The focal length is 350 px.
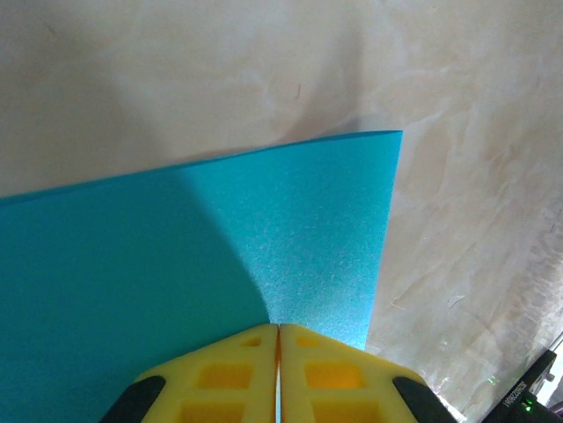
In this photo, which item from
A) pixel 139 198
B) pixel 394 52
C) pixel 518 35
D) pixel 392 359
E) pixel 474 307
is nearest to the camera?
pixel 139 198

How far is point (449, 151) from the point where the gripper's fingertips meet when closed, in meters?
0.08

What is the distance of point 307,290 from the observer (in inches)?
3.69

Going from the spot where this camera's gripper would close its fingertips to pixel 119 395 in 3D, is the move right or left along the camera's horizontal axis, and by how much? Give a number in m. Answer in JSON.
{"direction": "left", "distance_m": 0.033}

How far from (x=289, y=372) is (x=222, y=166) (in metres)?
0.04

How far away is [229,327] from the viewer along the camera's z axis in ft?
0.27

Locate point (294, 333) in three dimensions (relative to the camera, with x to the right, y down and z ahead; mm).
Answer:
(4, 29, 84)

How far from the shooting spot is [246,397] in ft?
0.19

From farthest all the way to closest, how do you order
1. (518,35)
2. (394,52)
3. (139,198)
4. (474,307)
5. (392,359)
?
(474,307) → (392,359) → (518,35) → (394,52) → (139,198)

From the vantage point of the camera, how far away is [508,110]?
12.5cm

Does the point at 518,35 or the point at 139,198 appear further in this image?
the point at 518,35

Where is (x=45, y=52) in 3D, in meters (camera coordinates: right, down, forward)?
(-0.030, -0.021, 0.044)

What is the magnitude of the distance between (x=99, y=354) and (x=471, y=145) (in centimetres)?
12.5

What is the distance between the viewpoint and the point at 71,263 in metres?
0.06

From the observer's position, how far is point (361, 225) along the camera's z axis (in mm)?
97

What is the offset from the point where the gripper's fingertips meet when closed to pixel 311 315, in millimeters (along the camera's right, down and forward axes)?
(10, -5, 6)

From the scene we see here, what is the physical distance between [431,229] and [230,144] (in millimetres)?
89

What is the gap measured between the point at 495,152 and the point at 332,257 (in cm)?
8.6

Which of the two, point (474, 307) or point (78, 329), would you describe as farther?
point (474, 307)

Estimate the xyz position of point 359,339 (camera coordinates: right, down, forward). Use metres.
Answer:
(0.029, 0.044, 0.121)

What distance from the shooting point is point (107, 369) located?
0.07m

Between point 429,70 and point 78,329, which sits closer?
point 78,329

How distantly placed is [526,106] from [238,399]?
0.15 metres

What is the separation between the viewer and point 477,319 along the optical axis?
19.9cm

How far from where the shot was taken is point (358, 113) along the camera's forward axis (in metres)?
0.08

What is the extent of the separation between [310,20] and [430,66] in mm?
43

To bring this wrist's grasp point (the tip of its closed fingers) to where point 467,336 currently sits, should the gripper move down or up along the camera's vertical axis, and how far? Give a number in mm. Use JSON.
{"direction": "down", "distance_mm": 36}
